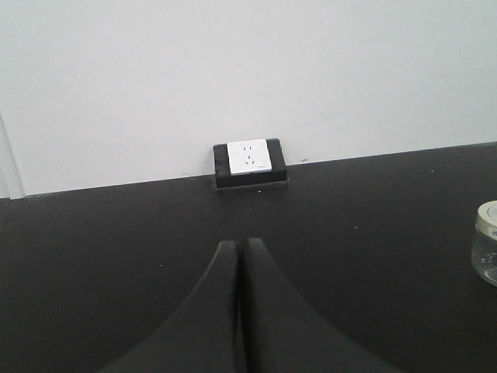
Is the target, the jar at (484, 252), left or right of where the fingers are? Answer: right
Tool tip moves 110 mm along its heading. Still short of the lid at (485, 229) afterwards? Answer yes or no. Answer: yes
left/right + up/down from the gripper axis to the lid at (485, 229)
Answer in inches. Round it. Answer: right 10 in and down 5 in
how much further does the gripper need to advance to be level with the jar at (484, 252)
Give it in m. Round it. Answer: approx. 0.25 m
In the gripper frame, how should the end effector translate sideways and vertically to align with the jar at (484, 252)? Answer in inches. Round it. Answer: right 11 in and down 7 in
